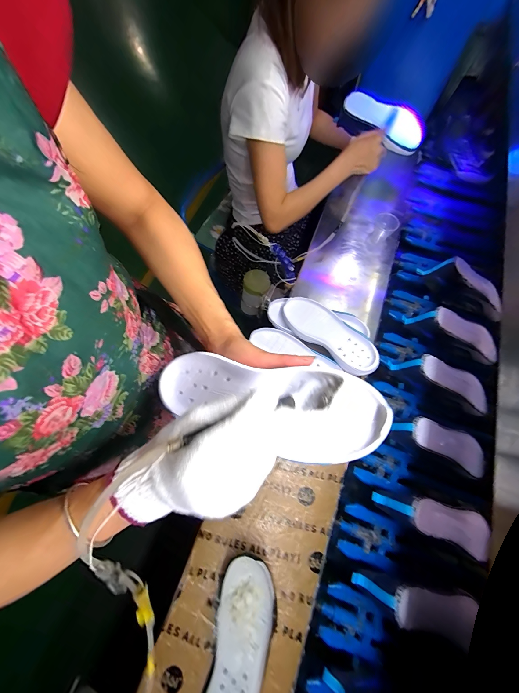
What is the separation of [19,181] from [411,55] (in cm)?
142.0

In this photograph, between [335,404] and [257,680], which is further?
[257,680]

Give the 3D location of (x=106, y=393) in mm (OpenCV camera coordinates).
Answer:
(-140, 43, 244)

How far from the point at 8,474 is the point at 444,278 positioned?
872mm

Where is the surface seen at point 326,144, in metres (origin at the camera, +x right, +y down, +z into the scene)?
(0.224, -0.681, 0.897)

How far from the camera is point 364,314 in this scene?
2.221ft

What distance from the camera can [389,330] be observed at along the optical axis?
719mm

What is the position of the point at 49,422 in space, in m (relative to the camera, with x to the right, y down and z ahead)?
(-0.158, 0.057, 0.201)

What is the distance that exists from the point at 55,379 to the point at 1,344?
0.043m

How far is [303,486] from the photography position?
0.540m

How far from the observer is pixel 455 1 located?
80.6cm

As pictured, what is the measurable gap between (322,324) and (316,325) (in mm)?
13

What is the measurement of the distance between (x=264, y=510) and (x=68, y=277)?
520mm

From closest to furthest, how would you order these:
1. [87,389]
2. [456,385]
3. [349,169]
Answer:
[87,389]
[456,385]
[349,169]

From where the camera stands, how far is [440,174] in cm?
95.0

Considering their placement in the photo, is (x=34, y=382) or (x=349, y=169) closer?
(x=34, y=382)

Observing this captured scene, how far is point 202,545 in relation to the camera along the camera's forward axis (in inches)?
19.77

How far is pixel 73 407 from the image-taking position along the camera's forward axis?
0.708 feet

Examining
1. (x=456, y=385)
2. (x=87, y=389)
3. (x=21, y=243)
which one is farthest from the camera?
(x=456, y=385)

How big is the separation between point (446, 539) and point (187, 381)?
55.7 cm

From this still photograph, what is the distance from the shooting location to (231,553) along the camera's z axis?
1.634 ft

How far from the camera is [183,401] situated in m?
0.320

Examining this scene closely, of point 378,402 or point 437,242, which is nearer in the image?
point 378,402
